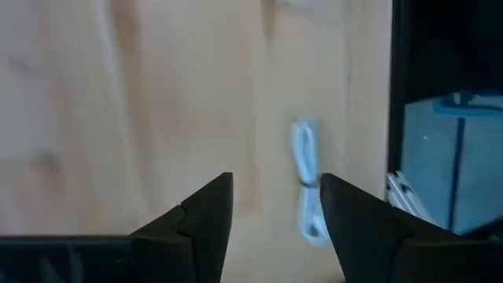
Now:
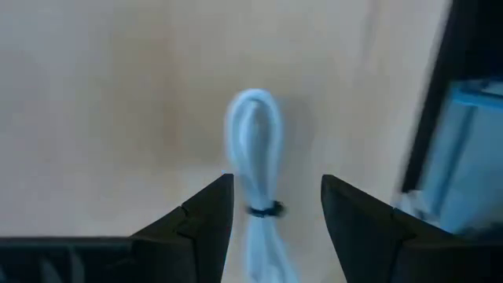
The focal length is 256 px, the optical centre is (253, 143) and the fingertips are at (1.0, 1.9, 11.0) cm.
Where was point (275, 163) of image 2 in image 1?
[313, 159]
